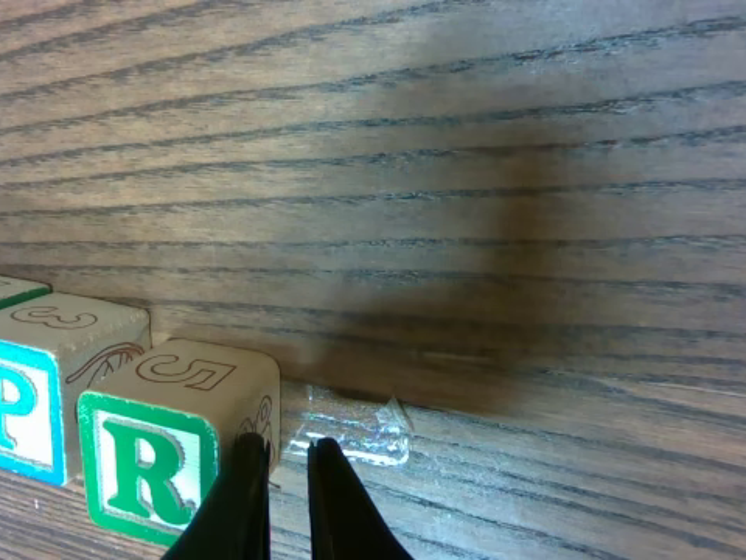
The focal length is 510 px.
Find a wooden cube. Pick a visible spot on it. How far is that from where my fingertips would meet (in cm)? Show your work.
Where the fingertips would meet: at (303, 463), depth ~ 9.5 cm
Wooden cube: at (34, 350), depth ~ 9.6 cm
Ahead = object depth - fingertip depth = 9.6 - 9.5 = 0.1 cm
Right of the fingertips ~ -5.1 cm
Down from the fingertips ~ -2.1 cm
Distance = sqrt(ahead**2 + right**2 + down**2) = sqrt(0.1**2 + (-5.1)**2 + (-2.1)**2) = 5.5 cm
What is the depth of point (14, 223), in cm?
13.0
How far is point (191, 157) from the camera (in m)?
0.110
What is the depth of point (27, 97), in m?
0.120
